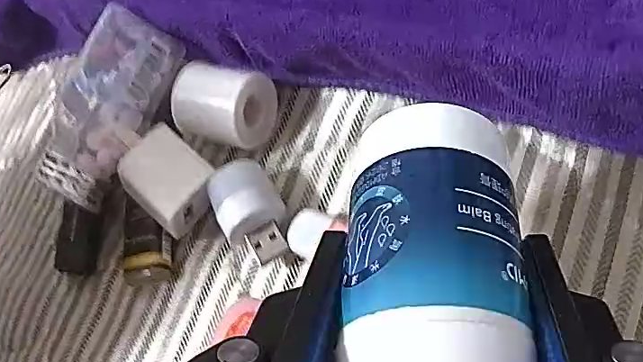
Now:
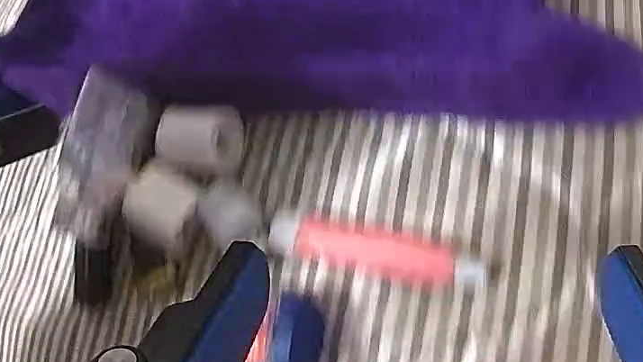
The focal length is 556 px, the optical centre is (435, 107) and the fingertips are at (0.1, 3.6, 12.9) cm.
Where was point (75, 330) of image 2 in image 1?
[49, 300]
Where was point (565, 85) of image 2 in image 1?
out of view
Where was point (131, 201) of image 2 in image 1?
[133, 164]
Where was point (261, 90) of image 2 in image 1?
[311, 56]
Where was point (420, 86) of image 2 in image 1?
[507, 79]
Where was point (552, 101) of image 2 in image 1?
out of view
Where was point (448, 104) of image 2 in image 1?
[539, 104]
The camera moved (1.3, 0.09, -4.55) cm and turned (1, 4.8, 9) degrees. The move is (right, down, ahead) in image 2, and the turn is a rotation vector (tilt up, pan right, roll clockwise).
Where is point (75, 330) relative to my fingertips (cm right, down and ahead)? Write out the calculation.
Match in image 1: (49, 300)
Lens distortion: too large to triangulate
Depth: about 22.2 cm
Right of the camera: about -18.3 cm
Down from the camera: about 11.3 cm
Offset = (right, down, depth) - fingertips = (-18.3, 11.3, 22.2) - (0.1, 3.6, 12.9) = (-18.4, 7.7, 9.3) cm
Between the fingers? no
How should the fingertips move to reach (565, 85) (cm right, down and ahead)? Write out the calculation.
Match in image 1: out of view, so can't triangulate
Depth: about 20.1 cm
Right of the camera = (x - centre x) * depth / focal length = (565 - 435) * 20.1 / 556 = 4.7 cm
Down from the camera = (y - centre y) * depth / focal length = (85 - 107) * 20.1 / 556 = -0.8 cm
Offset = (right, down, depth) - fingertips = (4.7, -0.8, 20.1) - (0.1, 3.6, 12.9) = (4.6, -4.4, 7.2) cm
Between the fingers? no
